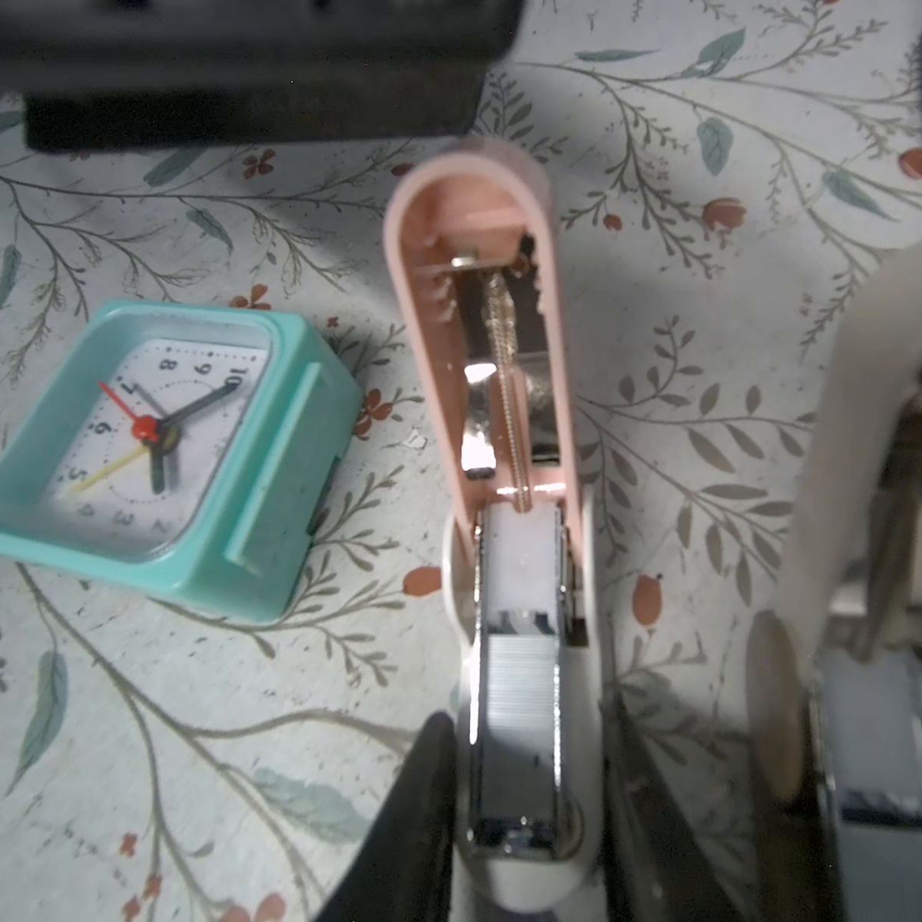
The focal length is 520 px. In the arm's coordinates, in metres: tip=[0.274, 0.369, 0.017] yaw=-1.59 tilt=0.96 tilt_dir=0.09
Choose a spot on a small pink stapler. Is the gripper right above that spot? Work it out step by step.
Small pink stapler: at (469, 219)
Spot straight below the gripper: (525, 744)
Offset right in the picture ≈ 0.002 m
Offset up in the picture ≈ 0.057 m
Picture right, in the arm's axes = (cos(yaw), sin(yaw)) = (cos(-1.59), sin(-1.59)) = (-0.019, -1.000)
Picture up, in the arm's axes = (-sin(yaw), cos(yaw)) = (1.000, -0.019)
Move = offset right * picture right + offset up * picture up = 0.002 * (-0.019, -1.000) + 0.057 * (1.000, -0.019) = (0.057, -0.003) m
Target = tip + move = (0.274, 0.369) + (0.057, -0.003) = (0.331, 0.366) m
Length of the move = sqrt(0.057^2 + (-0.003)^2) = 0.057 m
Lined up (within 0.02 m)? 0.057 >= 0.02, so no
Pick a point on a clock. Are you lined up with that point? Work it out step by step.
Clock: at (157, 482)
Spot straight below the gripper: (525, 744)
Offset right in the picture ≈ -0.074 m
Offset up in the picture ≈ 0.046 m
Picture right, in the arm's axes = (cos(yaw), sin(yaw)) = (cos(-1.59), sin(-1.59)) = (-0.019, -1.000)
Picture up, in the arm's axes = (-sin(yaw), cos(yaw)) = (1.000, -0.019)
Move = offset right * picture right + offset up * picture up = -0.074 * (-0.019, -1.000) + 0.046 * (1.000, -0.019) = (0.047, 0.073) m
Target = tip + move = (0.274, 0.369) + (0.047, 0.073) = (0.321, 0.442) m
Length of the move = sqrt(0.047^2 + 0.073^2) = 0.087 m
Lined up (within 0.02 m)? 0.087 >= 0.02, so no
